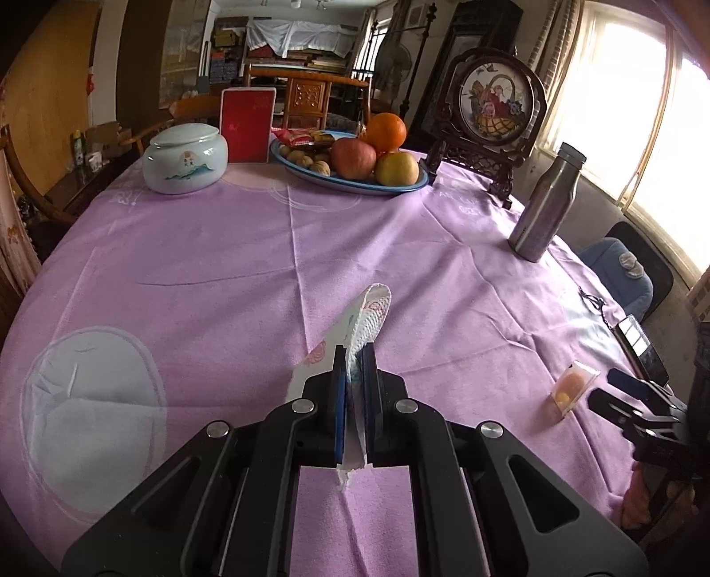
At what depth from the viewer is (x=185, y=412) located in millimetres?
135

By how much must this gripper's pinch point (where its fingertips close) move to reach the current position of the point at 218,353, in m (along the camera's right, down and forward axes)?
(-0.098, 0.015, 0.042)

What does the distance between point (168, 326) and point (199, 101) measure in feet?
5.180

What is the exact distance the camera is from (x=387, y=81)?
7.509 feet

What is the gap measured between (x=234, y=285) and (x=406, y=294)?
161 mm

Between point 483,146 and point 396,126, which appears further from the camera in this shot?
point 483,146

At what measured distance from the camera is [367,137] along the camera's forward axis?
0.421 m

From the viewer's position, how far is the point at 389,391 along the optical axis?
86 mm

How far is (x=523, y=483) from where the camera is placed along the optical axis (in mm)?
45

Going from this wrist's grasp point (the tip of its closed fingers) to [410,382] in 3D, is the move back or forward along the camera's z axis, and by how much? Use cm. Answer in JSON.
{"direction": "forward", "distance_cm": 6.1}

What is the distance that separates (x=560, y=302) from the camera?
32.7cm

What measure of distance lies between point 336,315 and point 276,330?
0.169 ft

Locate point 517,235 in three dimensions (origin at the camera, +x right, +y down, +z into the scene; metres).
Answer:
(0.275, -0.083, 0.401)

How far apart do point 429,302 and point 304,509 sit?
21.2 cm

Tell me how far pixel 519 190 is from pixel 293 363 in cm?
163.7

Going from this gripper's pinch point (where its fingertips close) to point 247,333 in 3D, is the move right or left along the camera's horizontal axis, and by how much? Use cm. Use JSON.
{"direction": "left", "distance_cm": 8.1}

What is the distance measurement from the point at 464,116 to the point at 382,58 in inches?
115.69

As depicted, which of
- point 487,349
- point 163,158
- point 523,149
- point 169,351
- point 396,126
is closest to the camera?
point 169,351

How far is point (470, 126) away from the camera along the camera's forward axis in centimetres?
48.3

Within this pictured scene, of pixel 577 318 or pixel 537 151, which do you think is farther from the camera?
pixel 537 151

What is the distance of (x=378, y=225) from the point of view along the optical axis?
0.341 m

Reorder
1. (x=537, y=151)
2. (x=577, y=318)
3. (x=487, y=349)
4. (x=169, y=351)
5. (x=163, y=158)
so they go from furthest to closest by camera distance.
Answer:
(x=537, y=151) → (x=577, y=318) → (x=163, y=158) → (x=487, y=349) → (x=169, y=351)

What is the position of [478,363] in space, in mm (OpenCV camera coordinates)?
(108, 71, 218)

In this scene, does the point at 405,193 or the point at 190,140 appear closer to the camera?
the point at 190,140

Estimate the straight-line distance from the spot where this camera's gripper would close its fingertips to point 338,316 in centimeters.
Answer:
9.5

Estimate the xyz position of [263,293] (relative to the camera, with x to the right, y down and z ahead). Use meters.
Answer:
(-0.079, 0.008, 0.224)

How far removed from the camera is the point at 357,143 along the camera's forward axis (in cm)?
41.1
